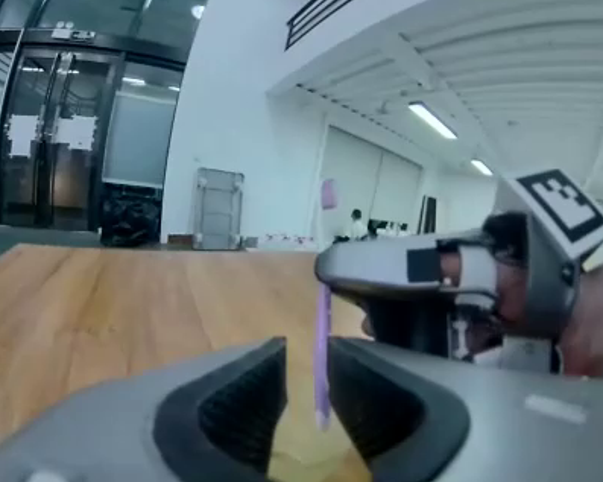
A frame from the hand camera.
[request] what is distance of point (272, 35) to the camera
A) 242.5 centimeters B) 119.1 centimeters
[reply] A
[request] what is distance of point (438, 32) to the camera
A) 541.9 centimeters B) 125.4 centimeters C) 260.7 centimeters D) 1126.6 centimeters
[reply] B
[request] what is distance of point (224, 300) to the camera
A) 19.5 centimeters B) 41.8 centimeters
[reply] B
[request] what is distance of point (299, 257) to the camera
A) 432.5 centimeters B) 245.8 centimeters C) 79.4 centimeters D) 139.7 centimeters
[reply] C
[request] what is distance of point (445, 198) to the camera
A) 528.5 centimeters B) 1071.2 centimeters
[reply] A
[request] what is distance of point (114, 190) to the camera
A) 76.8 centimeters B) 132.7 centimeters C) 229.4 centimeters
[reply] C
